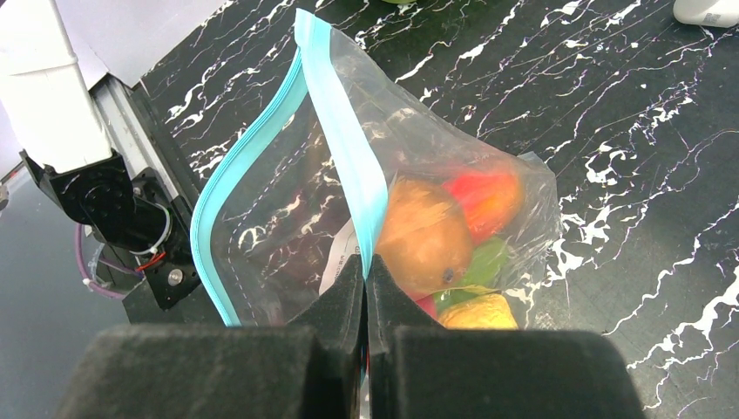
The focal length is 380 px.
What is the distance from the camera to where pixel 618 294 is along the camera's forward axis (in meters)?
0.303

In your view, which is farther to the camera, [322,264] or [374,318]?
[322,264]

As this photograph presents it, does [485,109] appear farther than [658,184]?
Yes

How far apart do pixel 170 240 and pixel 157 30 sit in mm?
371

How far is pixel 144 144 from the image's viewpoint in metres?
0.541

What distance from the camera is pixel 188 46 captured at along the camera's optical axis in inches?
23.01

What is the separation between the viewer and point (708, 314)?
28.1cm

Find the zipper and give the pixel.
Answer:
[344, 131]

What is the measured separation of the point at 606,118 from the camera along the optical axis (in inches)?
13.93

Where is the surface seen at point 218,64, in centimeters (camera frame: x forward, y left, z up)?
(54.9, 22.2, 21.8)

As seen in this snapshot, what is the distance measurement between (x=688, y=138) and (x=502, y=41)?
0.203 metres

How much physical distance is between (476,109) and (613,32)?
0.511 feet

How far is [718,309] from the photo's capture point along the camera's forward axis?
0.281 metres

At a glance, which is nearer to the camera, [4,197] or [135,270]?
[135,270]

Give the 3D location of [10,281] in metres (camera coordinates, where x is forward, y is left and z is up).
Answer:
(0.523, 0.502, -0.095)

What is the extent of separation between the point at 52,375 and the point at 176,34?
50.9 cm

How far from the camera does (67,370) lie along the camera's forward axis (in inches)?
17.43

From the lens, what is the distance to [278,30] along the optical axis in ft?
1.753
